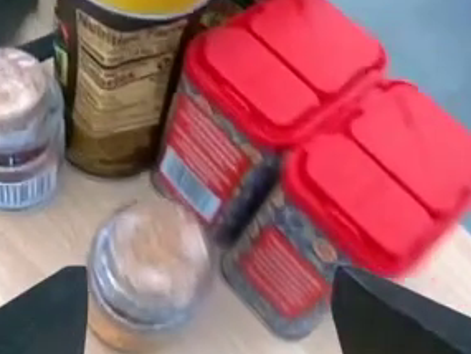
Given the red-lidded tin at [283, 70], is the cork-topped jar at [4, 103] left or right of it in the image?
Left

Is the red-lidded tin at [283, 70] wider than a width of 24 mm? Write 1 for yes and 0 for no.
1

